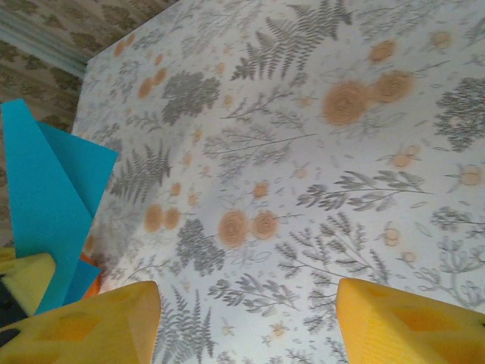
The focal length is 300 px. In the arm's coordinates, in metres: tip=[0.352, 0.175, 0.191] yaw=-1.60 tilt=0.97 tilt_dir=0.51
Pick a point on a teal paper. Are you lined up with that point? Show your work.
Teal paper: pixel (57, 171)
Where the gripper would land if it went straight down: (386, 288)
Gap right in the picture ≈ -0.161 m
Gap up in the picture ≈ 0.082 m
Picture right, in the arm's axes = (cos(yaw), sin(yaw)) = (cos(-1.60), sin(-1.60)) = (-0.029, -1.000)
Picture up, in the arm's axes = (-sin(yaw), cos(yaw)) = (1.000, -0.029)
Move = gap right × picture right + gap up × picture up = -0.161 × (-0.029, -1.000) + 0.082 × (1.000, -0.029) = (0.087, 0.159) m
Target = tip + move = (0.352, 0.175) + (0.087, 0.159) = (0.439, 0.334) m
Length of the move = √(0.087² + 0.159²) = 0.181 m
Lined up (within 0.02 m)? 0.181 ≥ 0.02, so no
